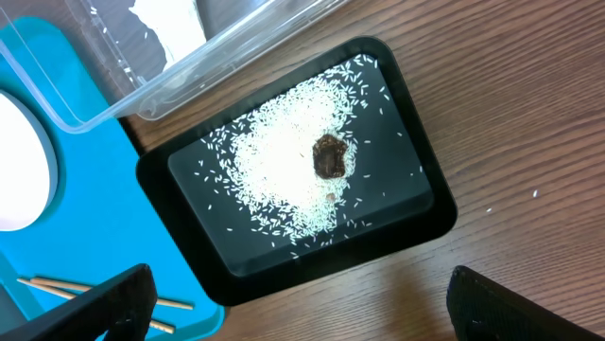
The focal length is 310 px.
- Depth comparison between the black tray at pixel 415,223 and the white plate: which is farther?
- The white plate.
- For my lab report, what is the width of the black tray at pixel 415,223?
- 203 millimeters.
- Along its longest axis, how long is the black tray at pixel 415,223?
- 284 millimeters.
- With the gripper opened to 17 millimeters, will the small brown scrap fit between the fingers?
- No.
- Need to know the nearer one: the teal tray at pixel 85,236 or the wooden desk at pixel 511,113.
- The wooden desk.
